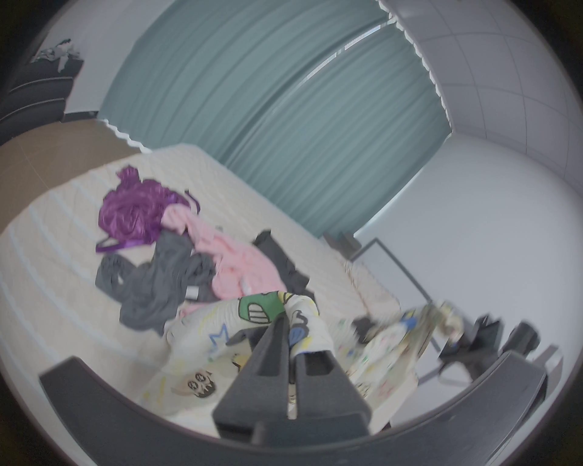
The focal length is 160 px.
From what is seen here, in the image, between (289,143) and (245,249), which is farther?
(289,143)

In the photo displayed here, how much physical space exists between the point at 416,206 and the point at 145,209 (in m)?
2.201

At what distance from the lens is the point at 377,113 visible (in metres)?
1.225

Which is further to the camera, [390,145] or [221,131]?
[390,145]

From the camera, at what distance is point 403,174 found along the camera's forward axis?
1.677m

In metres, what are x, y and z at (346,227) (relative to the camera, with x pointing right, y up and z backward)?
(0.739, 0.076, -2.013)

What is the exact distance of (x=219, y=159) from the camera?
1.271 m

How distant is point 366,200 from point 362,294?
1.176 m

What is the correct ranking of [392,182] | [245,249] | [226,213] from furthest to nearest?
[392,182] → [226,213] → [245,249]

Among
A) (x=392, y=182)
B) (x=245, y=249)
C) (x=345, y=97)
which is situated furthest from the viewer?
(x=392, y=182)

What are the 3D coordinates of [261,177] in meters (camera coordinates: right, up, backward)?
(-0.278, 0.533, -1.441)

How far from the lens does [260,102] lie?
3.514 ft

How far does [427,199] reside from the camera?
1437 millimetres

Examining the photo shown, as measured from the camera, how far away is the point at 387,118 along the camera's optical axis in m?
1.260

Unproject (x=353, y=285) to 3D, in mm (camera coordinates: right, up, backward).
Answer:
(538, -443, -1249)

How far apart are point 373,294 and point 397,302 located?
0.269 m

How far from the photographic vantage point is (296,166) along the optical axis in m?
1.441

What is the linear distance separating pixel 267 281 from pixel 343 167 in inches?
59.61

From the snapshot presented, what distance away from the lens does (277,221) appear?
41.08 inches

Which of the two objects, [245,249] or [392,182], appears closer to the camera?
[245,249]

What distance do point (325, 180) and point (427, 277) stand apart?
53.48 inches

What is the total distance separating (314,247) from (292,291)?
29.61 inches

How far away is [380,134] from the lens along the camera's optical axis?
1358 mm
